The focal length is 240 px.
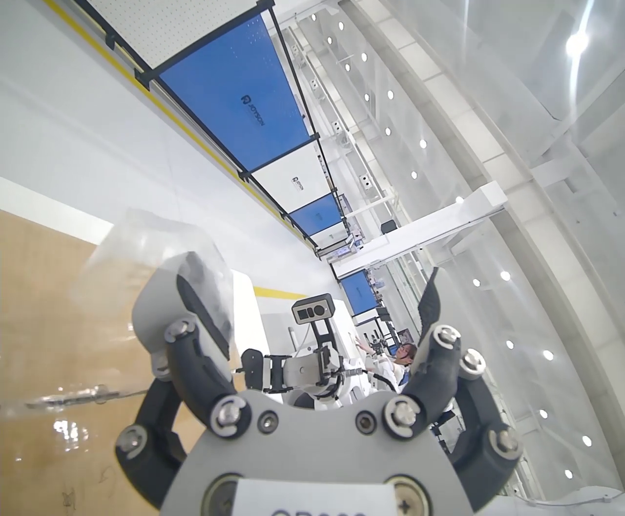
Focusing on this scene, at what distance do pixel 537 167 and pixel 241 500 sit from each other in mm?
6151

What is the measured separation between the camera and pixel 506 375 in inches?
229.26

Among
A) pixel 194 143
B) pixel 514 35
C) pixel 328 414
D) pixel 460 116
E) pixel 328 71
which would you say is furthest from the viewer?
pixel 328 71

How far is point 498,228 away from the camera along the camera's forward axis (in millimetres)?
5013

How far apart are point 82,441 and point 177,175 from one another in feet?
6.160

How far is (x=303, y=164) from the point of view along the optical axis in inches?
128.43

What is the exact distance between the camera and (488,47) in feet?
12.214

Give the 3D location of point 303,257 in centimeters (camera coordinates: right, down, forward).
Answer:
(-26.4, -1.9, 464.8)

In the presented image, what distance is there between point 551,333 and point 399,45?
23.317 feet

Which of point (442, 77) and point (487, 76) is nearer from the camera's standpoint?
point (487, 76)

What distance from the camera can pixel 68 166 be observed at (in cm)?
94.1

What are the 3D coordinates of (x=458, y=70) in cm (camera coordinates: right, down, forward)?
(285.4, -381.8, 444.1)

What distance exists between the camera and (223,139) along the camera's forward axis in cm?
242.5

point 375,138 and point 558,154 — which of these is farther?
point 375,138

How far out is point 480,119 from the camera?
14.946 ft

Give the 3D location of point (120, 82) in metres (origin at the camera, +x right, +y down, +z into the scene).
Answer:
(-1.311, -1.167, 1.432)

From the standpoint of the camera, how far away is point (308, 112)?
8.317 ft

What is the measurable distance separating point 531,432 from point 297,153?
8.774 metres

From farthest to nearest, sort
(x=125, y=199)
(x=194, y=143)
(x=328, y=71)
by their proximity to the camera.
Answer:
(x=328, y=71) → (x=194, y=143) → (x=125, y=199)

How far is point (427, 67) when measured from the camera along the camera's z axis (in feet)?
15.682

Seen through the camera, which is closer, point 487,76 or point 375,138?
point 487,76

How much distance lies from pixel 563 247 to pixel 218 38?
6067 millimetres

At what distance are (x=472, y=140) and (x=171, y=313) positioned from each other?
597.2 cm
